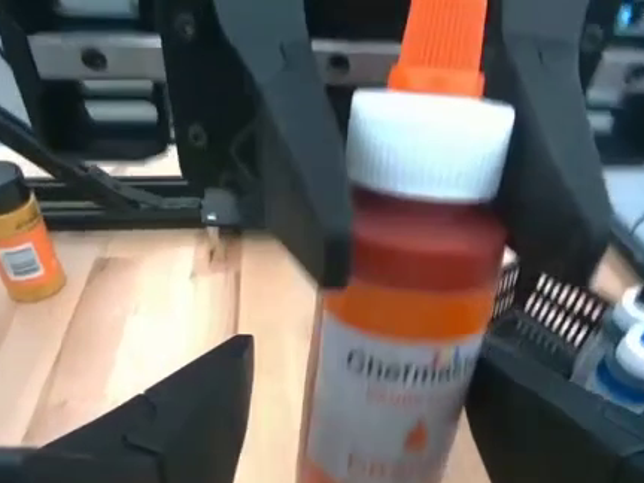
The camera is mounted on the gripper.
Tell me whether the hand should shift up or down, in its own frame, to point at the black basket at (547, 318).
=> Down.
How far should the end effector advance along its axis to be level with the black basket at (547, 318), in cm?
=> 27.0 centimeters.
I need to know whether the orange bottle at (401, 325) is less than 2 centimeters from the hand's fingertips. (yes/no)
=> No.
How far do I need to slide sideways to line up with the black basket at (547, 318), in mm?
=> Right by 180 millimeters.
